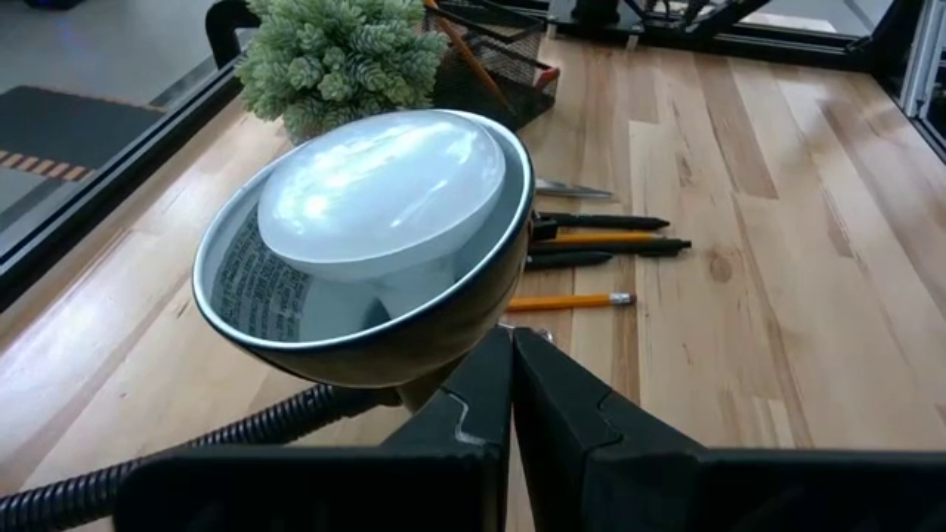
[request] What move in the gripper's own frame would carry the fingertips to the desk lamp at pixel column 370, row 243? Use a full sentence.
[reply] Measured from the fingertips in the gripper frame, the desk lamp at pixel column 370, row 243 lies 4.4 cm to the left, 1.1 cm up and 5.0 cm forward.
